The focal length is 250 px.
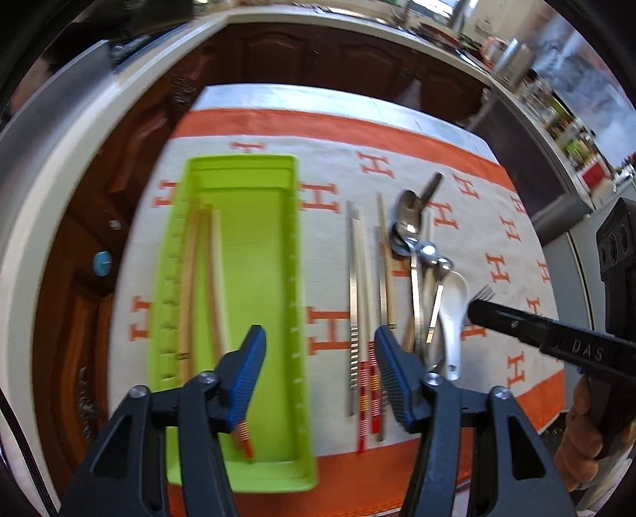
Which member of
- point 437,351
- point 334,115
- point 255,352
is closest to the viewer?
point 255,352

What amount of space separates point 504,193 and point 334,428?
507 mm

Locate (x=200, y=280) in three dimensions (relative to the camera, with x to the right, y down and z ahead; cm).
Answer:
(-10.9, 1.0, 21.2)

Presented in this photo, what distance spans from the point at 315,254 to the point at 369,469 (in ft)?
0.735

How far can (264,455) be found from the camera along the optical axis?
0.536 ft

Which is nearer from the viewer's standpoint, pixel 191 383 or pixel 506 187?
pixel 191 383

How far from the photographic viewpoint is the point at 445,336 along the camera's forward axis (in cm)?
22.3

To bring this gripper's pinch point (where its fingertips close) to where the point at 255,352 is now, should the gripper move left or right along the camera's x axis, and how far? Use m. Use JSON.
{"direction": "left", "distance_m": 0.027}

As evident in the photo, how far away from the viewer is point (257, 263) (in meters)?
0.229

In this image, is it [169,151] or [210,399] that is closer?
[210,399]

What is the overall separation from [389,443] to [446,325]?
0.135 m

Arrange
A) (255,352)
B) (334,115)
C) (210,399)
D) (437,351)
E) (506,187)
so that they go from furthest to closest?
(506,187) > (334,115) > (437,351) > (255,352) > (210,399)

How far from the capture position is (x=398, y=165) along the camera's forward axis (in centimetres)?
32.3

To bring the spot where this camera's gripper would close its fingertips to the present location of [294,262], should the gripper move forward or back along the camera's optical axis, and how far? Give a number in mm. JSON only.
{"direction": "forward", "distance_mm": 69}

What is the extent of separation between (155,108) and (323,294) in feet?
1.573

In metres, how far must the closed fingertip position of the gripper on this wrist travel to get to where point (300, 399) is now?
0.070

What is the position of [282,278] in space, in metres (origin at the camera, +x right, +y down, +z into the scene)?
(-0.033, 0.008, 0.228)

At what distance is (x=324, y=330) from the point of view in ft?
0.716

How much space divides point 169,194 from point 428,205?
0.332 meters

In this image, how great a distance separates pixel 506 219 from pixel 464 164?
0.427ft

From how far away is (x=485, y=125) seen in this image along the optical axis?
727 millimetres

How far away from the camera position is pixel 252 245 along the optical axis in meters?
0.235

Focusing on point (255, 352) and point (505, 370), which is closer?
point (255, 352)

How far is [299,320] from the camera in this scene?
0.173 meters

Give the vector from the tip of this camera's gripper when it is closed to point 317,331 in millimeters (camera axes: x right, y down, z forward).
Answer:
(1, 21, 86)

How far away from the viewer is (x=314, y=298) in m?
0.228

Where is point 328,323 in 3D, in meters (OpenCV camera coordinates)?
(0.011, 0.050, 0.221)
